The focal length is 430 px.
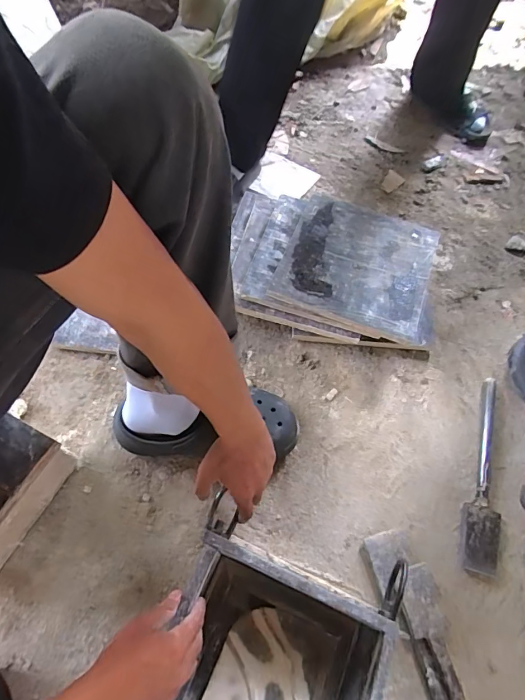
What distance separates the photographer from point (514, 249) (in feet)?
3.081

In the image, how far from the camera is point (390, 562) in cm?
59.8

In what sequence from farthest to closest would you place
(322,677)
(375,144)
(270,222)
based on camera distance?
(375,144)
(270,222)
(322,677)

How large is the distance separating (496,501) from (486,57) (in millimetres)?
1427

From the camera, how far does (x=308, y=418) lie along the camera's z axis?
0.714m

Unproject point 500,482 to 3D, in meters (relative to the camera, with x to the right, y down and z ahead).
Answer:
(0.380, 0.212, 0.681)

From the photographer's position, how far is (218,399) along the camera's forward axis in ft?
1.274

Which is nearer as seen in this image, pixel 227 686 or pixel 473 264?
pixel 227 686

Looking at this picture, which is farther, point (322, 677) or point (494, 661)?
point (494, 661)

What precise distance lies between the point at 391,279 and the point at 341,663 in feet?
1.862

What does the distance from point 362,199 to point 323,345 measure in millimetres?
390

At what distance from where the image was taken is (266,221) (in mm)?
812

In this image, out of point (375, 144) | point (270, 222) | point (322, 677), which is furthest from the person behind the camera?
point (375, 144)

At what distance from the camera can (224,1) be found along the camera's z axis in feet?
3.525

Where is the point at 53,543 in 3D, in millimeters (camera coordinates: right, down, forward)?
(-290, 270, 593)

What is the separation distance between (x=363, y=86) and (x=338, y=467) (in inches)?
41.52

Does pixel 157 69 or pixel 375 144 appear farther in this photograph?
pixel 375 144

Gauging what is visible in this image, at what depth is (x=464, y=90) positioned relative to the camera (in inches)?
47.20

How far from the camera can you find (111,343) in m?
0.717

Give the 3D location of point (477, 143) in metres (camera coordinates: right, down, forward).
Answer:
(0.571, -0.548, 1.130)

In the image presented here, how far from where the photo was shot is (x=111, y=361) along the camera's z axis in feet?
2.337

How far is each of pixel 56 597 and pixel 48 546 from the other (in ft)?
0.216

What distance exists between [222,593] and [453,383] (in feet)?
1.673
